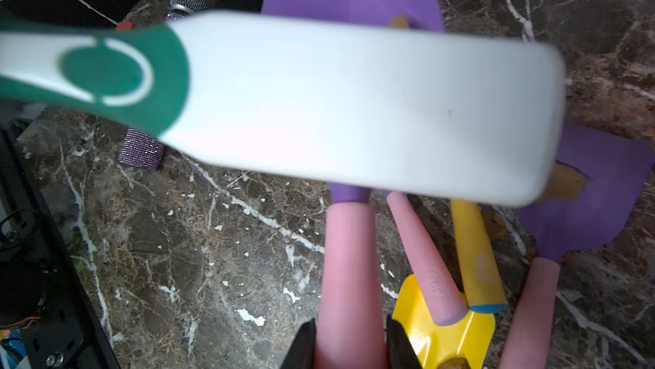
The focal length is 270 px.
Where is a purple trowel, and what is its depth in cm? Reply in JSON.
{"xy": [569, 225], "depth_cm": 20.1}
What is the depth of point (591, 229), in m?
0.195
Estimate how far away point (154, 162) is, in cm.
31.7
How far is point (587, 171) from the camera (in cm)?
19.9
